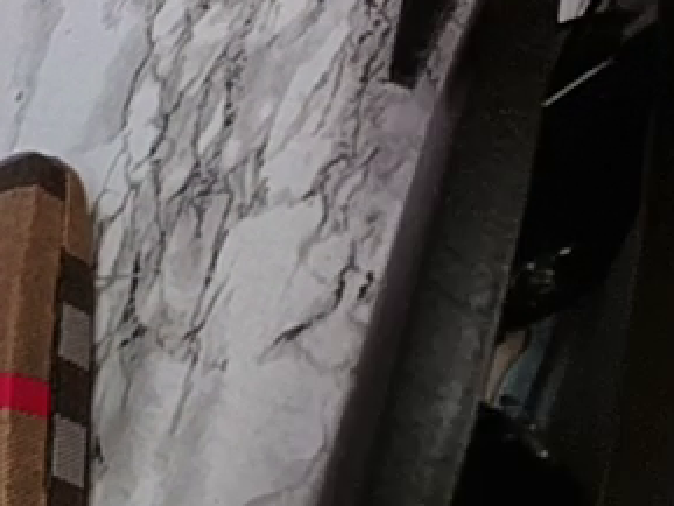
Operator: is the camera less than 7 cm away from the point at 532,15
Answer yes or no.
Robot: No
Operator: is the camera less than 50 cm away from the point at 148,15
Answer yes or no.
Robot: Yes
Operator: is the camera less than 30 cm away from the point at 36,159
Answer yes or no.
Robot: Yes
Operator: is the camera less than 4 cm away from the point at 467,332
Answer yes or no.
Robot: No
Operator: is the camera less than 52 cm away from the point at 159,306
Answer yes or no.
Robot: Yes
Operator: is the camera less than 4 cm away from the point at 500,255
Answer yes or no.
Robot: No
